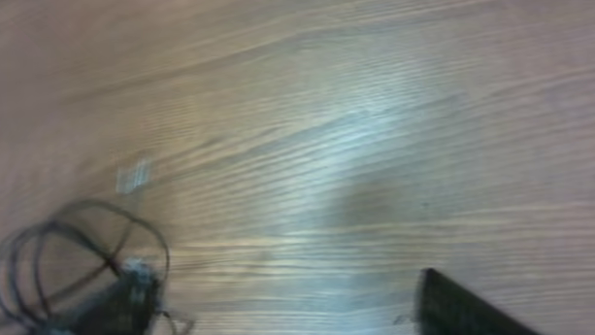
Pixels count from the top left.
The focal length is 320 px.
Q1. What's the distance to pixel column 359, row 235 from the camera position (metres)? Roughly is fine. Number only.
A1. 0.34

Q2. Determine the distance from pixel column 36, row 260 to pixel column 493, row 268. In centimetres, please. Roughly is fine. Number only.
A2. 56

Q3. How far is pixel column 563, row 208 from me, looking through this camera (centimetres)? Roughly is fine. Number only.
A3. 30

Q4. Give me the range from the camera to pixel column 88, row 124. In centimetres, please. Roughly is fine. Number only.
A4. 41

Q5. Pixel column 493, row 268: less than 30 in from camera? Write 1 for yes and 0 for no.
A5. 1

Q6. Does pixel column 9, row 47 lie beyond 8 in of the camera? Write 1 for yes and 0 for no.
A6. 1

